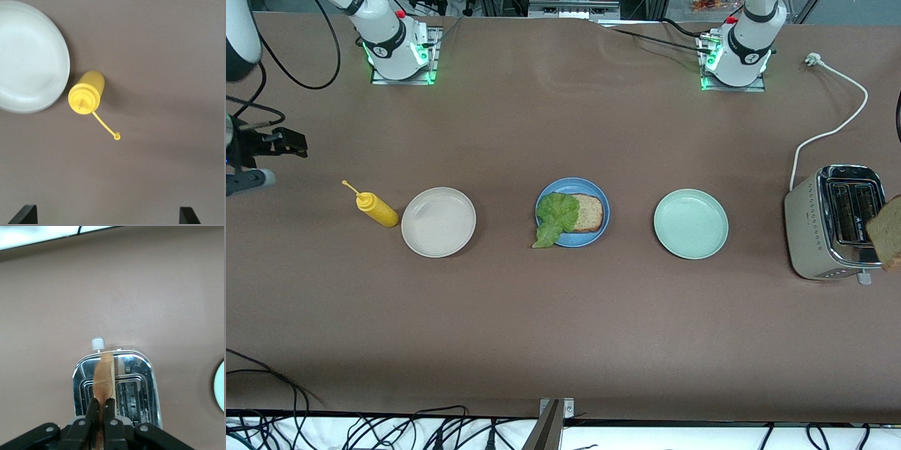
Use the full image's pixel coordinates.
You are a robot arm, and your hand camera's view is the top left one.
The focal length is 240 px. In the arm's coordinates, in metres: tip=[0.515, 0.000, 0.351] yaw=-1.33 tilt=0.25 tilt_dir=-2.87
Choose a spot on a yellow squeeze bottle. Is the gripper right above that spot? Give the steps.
Yellow squeeze bottle: at (86, 91)
Spot straight below the gripper: (117, 92)
Gap right in the image ~ -0.039 m
Gap up in the image ~ 0.038 m
Image right, in the arm's axes = (cos(yaw), sin(yaw)) = (cos(-1.33), sin(-1.33)) = (0.238, -0.971)
Image up, in the arm's axes = (-sin(yaw), cos(yaw)) = (0.971, 0.238)
Move = gap right * image right + gap up * image up = -0.039 * (0.238, -0.971) + 0.038 * (0.971, 0.238) = (0.028, 0.047) m
New position = tip + move = (0.515, 0.000) + (0.028, 0.047) = (0.543, 0.047) m
Length of the move = sqrt(0.028**2 + 0.047**2) = 0.055 m
Lined up (within 0.02 m)? 0.055 >= 0.02, so no
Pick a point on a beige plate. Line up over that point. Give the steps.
Beige plate: at (14, 54)
Spot straight below the gripper: (117, 92)
Gap right in the image ~ -0.191 m
Gap up in the image ~ 0.077 m
Image right, in the arm's axes = (cos(yaw), sin(yaw)) = (cos(-1.33), sin(-1.33)) = (0.238, -0.971)
Image up, in the arm's axes = (-sin(yaw), cos(yaw)) = (0.971, 0.238)
Move = gap right * image right + gap up * image up = -0.191 * (0.238, -0.971) + 0.077 * (0.971, 0.238) = (0.029, 0.204) m
New position = tip + move = (0.515, 0.000) + (0.029, 0.204) = (0.544, 0.204) m
Length of the move = sqrt(0.029**2 + 0.204**2) = 0.206 m
Lined up before moving (within 0.02 m)? 0.206 >= 0.02, so no
